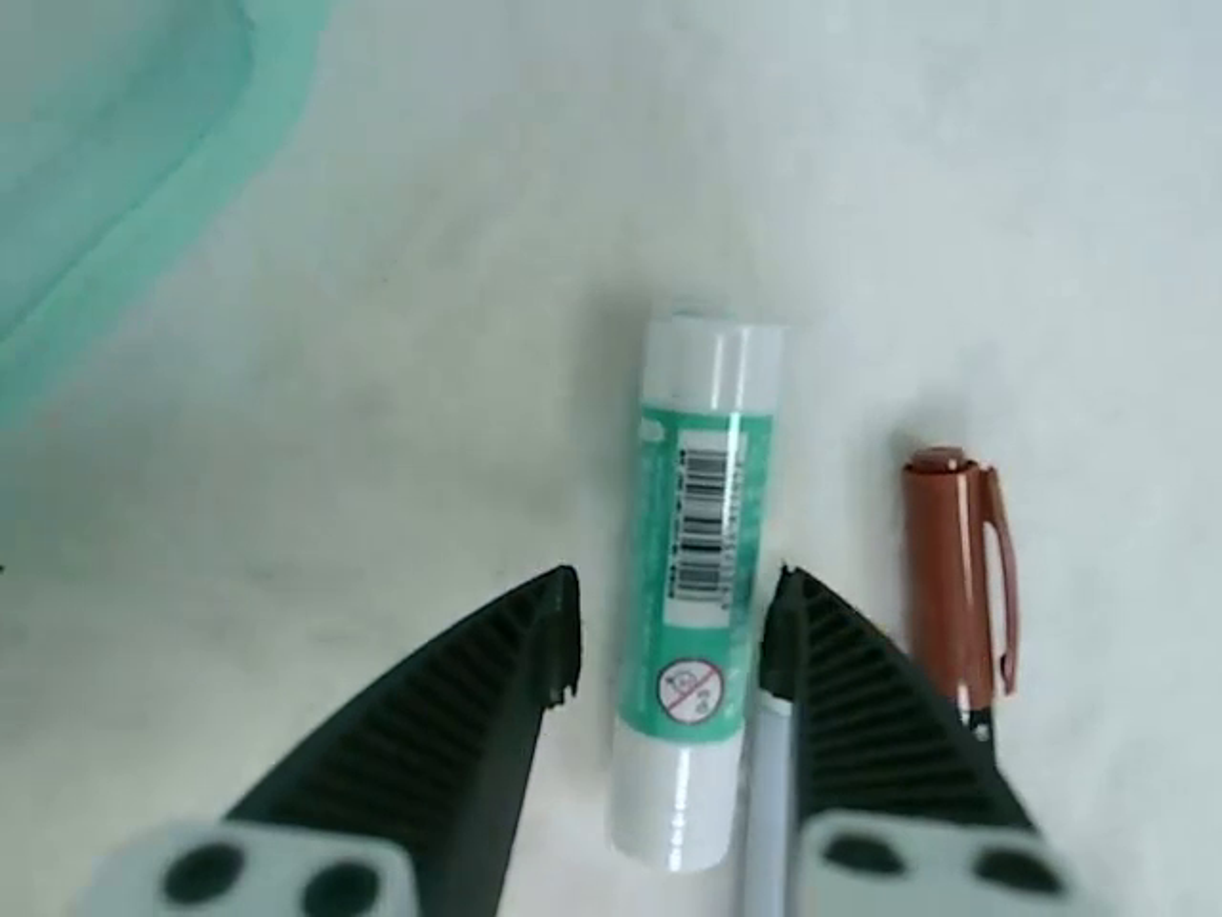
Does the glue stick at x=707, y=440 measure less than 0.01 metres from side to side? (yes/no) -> no
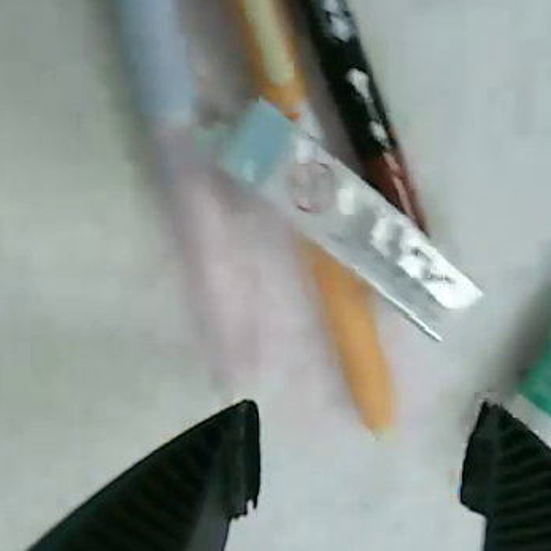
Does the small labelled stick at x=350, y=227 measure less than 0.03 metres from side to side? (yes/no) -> yes
